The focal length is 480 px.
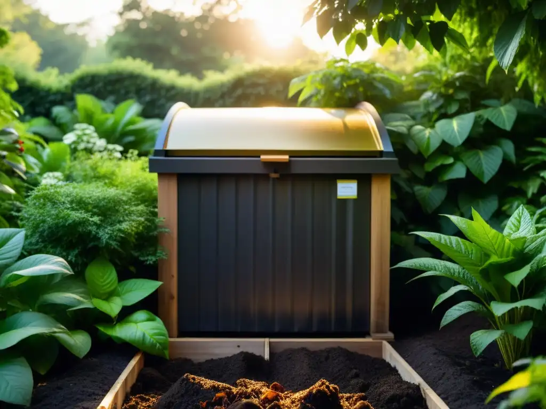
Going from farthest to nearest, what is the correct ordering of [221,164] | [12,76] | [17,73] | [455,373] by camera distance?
[17,73]
[12,76]
[221,164]
[455,373]

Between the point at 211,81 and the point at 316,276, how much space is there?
4.08 metres

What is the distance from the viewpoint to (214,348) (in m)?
3.00

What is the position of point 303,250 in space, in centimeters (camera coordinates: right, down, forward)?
(20, 30, 315)

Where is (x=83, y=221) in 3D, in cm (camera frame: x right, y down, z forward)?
(-110, 10, 278)

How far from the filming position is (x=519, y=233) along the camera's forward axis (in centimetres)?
237

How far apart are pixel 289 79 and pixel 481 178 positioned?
315 cm

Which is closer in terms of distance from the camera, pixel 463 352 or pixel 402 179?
pixel 463 352

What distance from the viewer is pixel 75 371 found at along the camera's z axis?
240 centimetres

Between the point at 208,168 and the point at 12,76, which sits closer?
the point at 208,168

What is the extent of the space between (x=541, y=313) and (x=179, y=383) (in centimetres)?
176

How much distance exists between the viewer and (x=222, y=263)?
315 centimetres

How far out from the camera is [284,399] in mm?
2154

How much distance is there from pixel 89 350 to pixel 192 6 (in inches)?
639

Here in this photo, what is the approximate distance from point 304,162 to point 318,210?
33 cm

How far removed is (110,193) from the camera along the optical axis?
296cm

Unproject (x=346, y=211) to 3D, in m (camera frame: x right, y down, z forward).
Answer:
(0.48, 0.05, 3.13)

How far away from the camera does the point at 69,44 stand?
2181 cm

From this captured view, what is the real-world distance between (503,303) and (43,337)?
2167 millimetres

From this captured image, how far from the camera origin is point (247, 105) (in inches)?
242

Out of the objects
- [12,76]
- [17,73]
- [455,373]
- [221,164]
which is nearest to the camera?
[455,373]

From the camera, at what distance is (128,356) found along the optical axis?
2.68 meters

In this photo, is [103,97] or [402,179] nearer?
[402,179]
